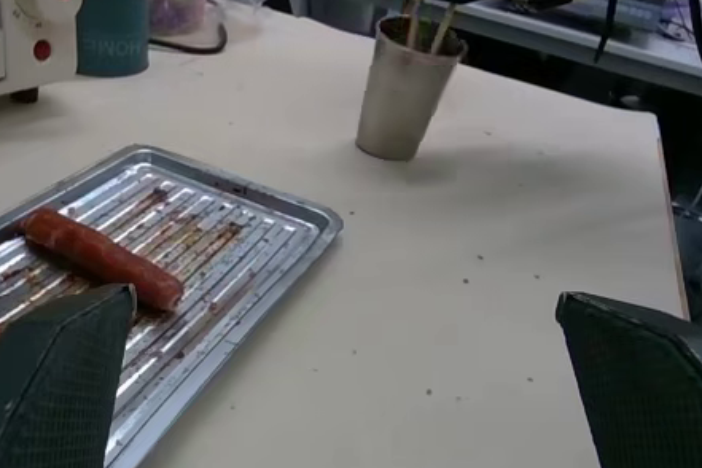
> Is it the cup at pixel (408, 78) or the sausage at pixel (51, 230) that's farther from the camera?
cup
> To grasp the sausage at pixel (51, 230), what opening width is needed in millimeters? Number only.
17
